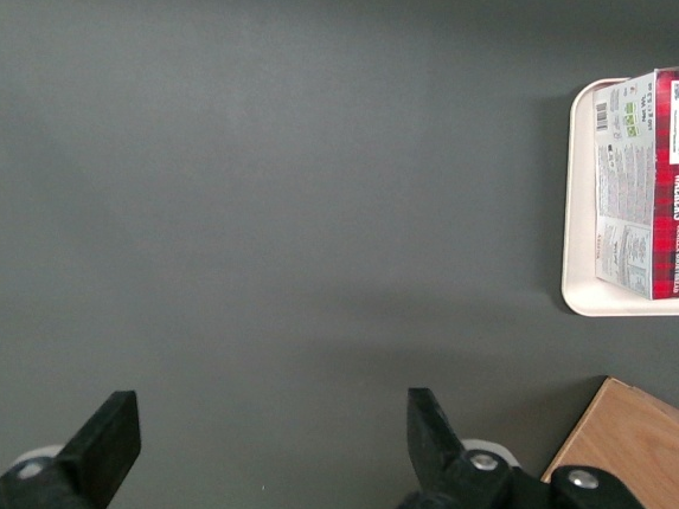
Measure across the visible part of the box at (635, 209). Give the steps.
Physical size ≈ 20.7 cm
Opposite edges: (635, 78), (635, 291)
Apparent size = 291 - 78 = 213 px
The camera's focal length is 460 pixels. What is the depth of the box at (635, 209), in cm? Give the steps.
Depth = focal length · physical size / apparent size = 460 · 20.7 / 213 = 44.7 cm
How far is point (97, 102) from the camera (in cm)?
54.0
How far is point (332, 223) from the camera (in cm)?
54.3
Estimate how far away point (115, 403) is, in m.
0.136
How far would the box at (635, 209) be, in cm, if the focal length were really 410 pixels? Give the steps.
Depth = focal length · physical size / apparent size = 410 · 20.7 / 213 = 39.8 cm
